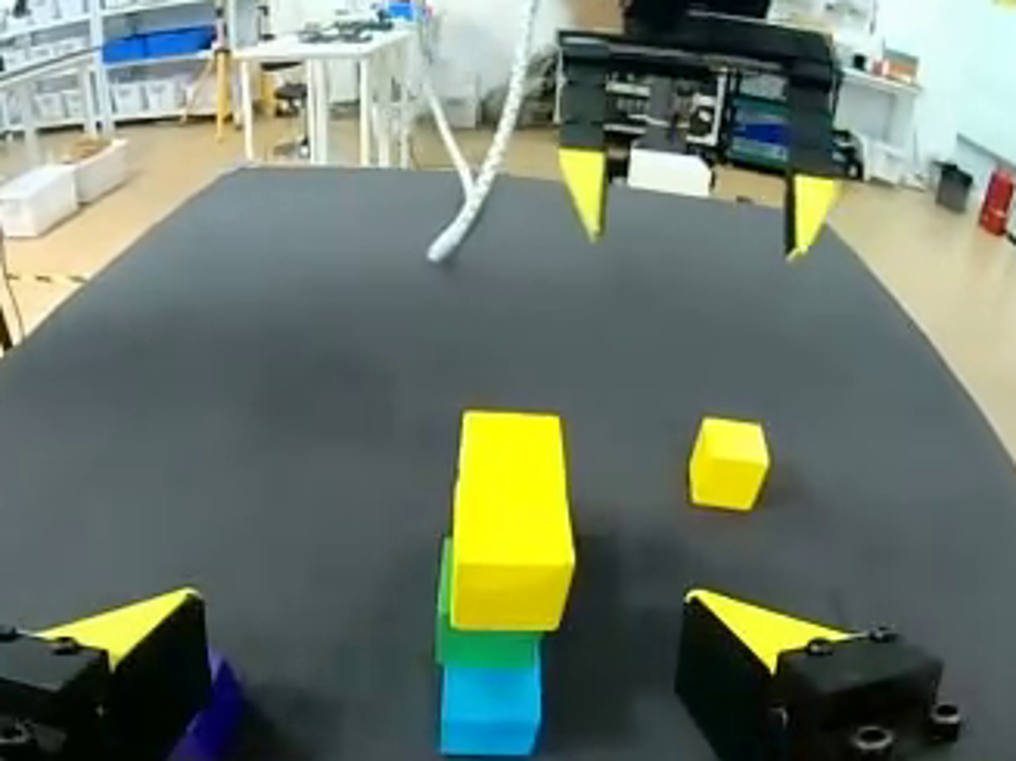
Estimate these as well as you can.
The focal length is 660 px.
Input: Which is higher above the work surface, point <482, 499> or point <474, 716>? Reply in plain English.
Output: The one that's higher is point <482, 499>.
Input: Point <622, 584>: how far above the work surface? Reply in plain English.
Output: Relative to the work surface, the height of point <622, 584> is 0 centimetres.
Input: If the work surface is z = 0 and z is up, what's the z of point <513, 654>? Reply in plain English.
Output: Measured up from the work surface, point <513, 654> is at 3 centimetres.
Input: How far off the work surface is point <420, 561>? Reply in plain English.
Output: Point <420, 561> is 0 centimetres above the work surface.
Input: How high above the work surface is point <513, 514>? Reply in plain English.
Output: Measured up from the work surface, point <513, 514> is at 9 centimetres.
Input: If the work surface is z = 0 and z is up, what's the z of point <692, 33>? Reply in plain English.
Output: Measured up from the work surface, point <692, 33> is at 20 centimetres.
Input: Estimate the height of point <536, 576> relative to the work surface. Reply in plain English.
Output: Measured up from the work surface, point <536, 576> is at 8 centimetres.
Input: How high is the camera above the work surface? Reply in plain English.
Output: The lens's height over the work surface is 21 centimetres.
